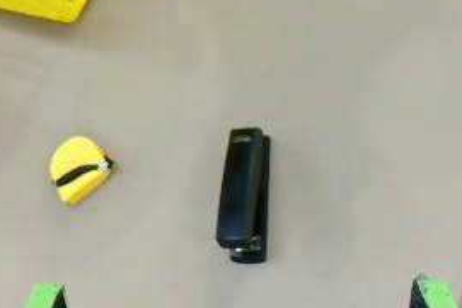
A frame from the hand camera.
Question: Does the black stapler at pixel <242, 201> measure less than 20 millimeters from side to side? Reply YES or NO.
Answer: NO

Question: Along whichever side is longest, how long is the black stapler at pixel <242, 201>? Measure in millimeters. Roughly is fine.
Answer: close to 120 millimeters

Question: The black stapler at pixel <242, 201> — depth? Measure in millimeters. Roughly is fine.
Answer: It's about 523 millimeters away.

